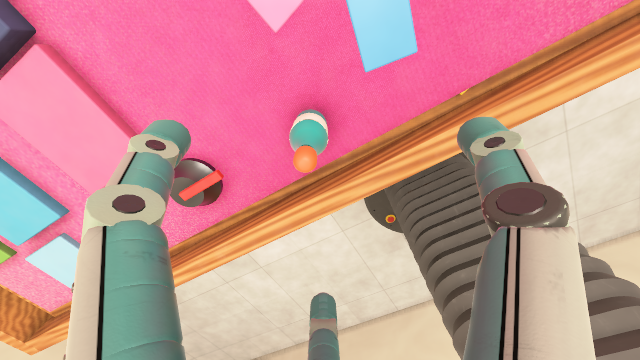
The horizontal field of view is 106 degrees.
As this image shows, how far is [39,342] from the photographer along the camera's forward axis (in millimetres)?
702

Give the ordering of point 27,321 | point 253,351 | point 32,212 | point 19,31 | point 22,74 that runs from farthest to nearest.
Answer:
point 253,351 > point 27,321 > point 32,212 > point 22,74 > point 19,31

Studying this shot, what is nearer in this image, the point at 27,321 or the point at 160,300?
the point at 160,300

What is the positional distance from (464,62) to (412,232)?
45.5 centimetres

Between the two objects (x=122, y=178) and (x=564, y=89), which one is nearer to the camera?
(x=122, y=178)

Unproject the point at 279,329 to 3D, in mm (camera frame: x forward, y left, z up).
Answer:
(2032, 341, -1259)

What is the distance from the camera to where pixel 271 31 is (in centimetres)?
38.1

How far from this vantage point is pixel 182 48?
15.48 inches

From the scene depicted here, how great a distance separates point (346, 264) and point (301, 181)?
1.310 metres

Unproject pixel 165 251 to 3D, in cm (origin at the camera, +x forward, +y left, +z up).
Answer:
(6.4, 4.1, -1.9)

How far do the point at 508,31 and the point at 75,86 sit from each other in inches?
27.76

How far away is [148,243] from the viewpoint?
0.198 ft

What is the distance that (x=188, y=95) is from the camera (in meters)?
0.428

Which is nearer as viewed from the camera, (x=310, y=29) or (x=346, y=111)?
(x=310, y=29)

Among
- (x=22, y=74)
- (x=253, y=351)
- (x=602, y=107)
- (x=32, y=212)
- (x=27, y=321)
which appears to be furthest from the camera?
(x=253, y=351)

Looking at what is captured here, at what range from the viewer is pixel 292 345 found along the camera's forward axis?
7.031 ft

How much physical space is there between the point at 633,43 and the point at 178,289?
7.638ft

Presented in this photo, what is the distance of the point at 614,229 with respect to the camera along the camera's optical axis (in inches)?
59.12

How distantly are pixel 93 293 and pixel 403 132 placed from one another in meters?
0.475

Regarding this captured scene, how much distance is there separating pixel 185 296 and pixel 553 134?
2556mm

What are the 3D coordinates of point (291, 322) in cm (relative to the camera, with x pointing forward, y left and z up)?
(198.5, 23.4, -117.2)

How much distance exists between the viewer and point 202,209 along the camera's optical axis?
0.543 meters

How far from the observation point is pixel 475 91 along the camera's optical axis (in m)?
0.425
